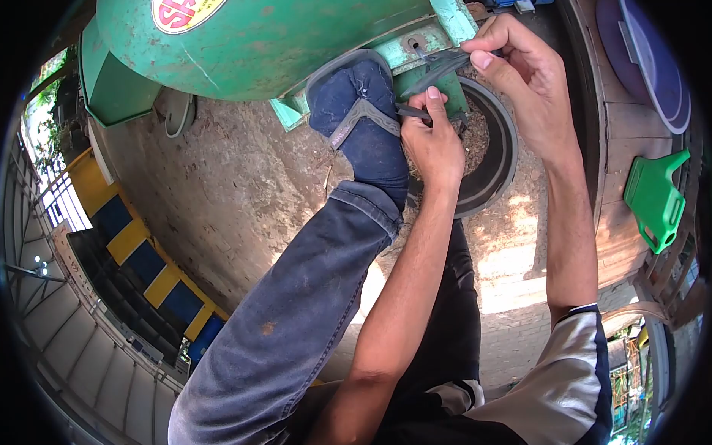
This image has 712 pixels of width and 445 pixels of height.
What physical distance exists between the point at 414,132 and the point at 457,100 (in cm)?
11.2

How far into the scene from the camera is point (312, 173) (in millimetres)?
1254

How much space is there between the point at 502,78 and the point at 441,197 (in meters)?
0.158

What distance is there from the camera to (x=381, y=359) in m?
0.265

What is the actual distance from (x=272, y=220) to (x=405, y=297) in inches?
58.11

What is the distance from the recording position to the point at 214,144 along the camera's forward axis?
1348 millimetres

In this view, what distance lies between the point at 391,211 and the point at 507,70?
21.0 centimetres

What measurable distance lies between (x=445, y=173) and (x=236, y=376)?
0.296 metres

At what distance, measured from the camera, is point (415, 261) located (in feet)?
0.870

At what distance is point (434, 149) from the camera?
0.246m

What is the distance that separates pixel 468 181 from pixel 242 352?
1009mm

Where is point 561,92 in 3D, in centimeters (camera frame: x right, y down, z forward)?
(14.4, -9.3, 9.4)

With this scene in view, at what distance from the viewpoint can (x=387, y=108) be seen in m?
0.224

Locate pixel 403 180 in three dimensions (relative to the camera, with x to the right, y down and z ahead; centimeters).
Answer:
(6.2, -5.6, 30.1)

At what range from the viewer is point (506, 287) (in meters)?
1.277

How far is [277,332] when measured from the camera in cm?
18.4

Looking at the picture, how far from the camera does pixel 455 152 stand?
24.0 cm

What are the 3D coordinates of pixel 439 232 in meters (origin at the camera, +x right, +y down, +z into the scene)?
(0.098, 0.011, 0.263)
